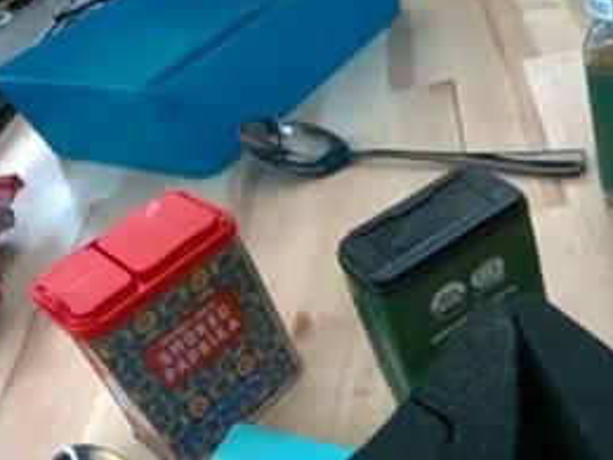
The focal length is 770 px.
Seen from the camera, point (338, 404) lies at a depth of 302 mm.
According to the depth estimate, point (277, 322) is 305 mm from the camera.
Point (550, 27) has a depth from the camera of 489 mm.
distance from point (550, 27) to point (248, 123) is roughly 210 mm
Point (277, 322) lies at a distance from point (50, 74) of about 347 mm.
